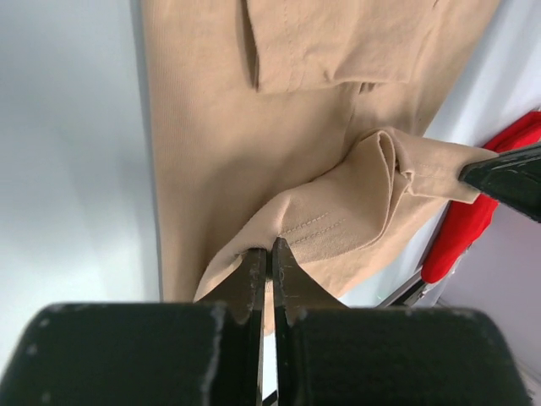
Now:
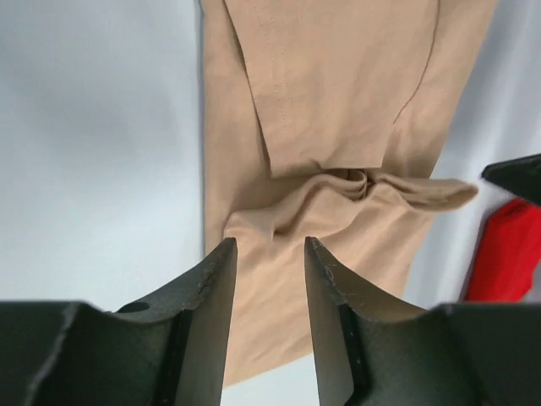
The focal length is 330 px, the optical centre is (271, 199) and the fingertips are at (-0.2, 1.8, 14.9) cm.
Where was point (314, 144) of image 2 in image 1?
[325, 37]
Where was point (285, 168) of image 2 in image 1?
[281, 77]
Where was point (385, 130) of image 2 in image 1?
[421, 25]
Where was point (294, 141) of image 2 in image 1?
[297, 29]
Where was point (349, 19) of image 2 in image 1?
out of view
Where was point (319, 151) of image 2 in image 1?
[332, 50]
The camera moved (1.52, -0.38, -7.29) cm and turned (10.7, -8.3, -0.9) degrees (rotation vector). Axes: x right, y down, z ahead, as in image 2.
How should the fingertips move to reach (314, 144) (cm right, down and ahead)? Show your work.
Same point in image 1: (325, 37)
Lens distortion: small
Corrected for the turn = (325, 37) rotated by (-10.7, 8.3, 0.9) degrees = (372, 105)
Shift in x = 372 − 314 = 58 px
Pixels from centre = 372 − 271 = 101 px
Depth = (focal length × move right − pixels from centre × move ahead) / shift = (330 × 1.52 − 101 × (-7.29)) / 58 = (501.6 − (-736.29)) / 58 = 1237.89 / 58 = 21.3 cm
Right of the camera = (x − centre x) × depth / focal length = (314 − 271) × 21.3 / 330 = 2.8 cm
Down from the camera = (y − centre y) × depth / focal length = (144 − 199) × 21.3 / 330 = -3.5 cm
Offset = (right, down, depth) − fingertips = (2.8, -3.5, 21.3) − (-0.2, 1.8, 14.9) = (3.0, -5.3, 6.4) cm
Would closing now pinch that exact spot? no
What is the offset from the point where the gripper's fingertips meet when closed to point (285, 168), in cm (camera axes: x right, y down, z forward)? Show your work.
Same point in image 1: (281, 77)
Lens distortion: small
Corrected for the turn = (281, 77) rotated by (-10.7, 8.3, 0.9) degrees = (329, 143)
Shift in x = 329 − 285 = 44 px
Pixels from centre = 329 − 271 = 58 px
Depth = (focal length × move right − pixels from centre × move ahead) / shift = (330 × 1.52 − 58 × (-7.29)) / 44 = (501.6 − (-422.82)) / 44 = 924.42 / 44 = 21.0 cm
Right of the camera = (x − centre x) × depth / focal length = (285 − 271) × 21.0 / 330 = 0.9 cm
Down from the camera = (y − centre y) × depth / focal length = (168 − 199) × 21.0 / 330 = -2.0 cm
Offset = (right, down, depth) − fingertips = (0.9, -2.0, 21.0) − (-0.2, 1.8, 14.9) = (1.1, -3.8, 6.1) cm
Would closing now pinch that exact spot? no
